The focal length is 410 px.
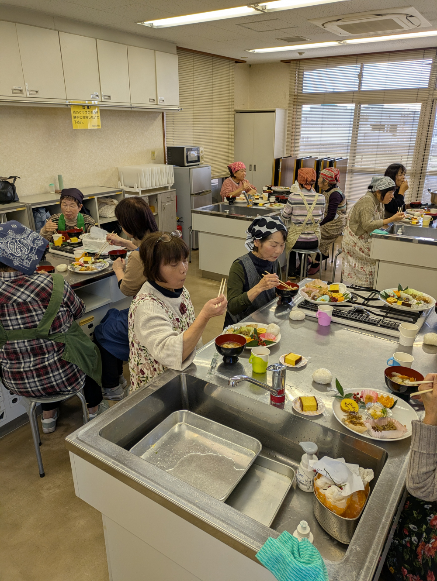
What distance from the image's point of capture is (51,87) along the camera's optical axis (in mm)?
4301

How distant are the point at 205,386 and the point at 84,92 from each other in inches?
167

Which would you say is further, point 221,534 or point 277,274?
point 277,274

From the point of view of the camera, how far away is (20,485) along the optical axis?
7.52 ft

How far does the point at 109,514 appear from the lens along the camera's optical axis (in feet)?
4.51

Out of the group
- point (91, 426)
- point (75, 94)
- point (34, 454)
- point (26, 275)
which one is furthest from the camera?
point (75, 94)

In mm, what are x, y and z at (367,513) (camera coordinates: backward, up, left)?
(-1111, -610, -408)

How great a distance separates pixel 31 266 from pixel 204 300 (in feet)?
9.34

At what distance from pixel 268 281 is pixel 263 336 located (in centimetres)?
38

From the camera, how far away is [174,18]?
4.32 m

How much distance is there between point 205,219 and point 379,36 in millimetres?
3323

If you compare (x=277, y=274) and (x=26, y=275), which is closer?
(x=26, y=275)

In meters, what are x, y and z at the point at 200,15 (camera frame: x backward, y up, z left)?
(-4.24, 2.87, 0.19)

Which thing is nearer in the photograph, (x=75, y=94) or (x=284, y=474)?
(x=284, y=474)

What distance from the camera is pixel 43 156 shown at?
16.0 ft

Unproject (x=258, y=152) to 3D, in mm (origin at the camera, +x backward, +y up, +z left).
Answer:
(-7812, 2653, -777)

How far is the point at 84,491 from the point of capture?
1.41 meters

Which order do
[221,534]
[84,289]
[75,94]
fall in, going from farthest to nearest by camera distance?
[75,94], [84,289], [221,534]

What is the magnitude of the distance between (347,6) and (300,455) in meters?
4.11

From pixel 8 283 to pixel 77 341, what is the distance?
18.8 inches

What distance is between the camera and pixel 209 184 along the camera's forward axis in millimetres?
6738

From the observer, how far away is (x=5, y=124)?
443 centimetres

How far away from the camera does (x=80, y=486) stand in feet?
4.64
